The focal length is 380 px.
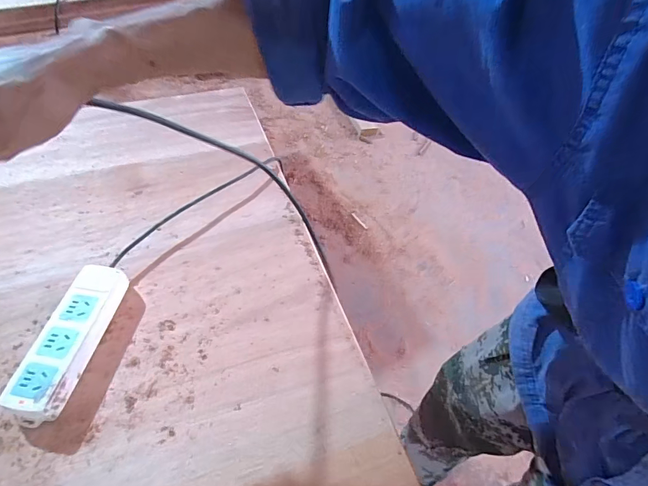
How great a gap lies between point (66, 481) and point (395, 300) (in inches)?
51.69

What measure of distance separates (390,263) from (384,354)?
0.401 metres

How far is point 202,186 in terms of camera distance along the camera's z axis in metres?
0.604

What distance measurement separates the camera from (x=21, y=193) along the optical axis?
0.553 meters

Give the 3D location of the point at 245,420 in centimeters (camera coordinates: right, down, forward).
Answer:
(-8.3, 18.7, 39.9)

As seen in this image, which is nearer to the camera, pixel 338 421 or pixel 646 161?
pixel 646 161

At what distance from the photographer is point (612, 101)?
198 millimetres

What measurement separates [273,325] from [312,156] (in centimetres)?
167.5

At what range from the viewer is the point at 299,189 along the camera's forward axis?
6.317 feet

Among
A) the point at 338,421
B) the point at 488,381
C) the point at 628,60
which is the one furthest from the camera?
the point at 488,381

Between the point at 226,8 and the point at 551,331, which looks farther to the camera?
the point at 551,331

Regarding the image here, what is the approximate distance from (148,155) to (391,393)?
3.625 ft

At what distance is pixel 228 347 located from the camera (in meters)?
0.445

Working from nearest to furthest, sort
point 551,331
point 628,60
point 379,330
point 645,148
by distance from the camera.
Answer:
point 628,60 < point 645,148 < point 551,331 < point 379,330

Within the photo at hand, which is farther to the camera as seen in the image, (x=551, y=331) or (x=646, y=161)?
(x=551, y=331)

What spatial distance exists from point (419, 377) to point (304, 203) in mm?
930

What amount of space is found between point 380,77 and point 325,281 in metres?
0.287

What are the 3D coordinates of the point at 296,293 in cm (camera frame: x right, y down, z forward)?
(-3.7, 6.6, 49.8)

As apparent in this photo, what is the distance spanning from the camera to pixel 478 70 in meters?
0.252

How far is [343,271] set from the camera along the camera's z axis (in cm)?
162.2

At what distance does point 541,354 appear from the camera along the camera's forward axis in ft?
1.555

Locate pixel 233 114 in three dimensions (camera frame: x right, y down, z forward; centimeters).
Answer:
(-17.3, -24.4, 72.1)

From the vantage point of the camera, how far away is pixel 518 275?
5.298 ft
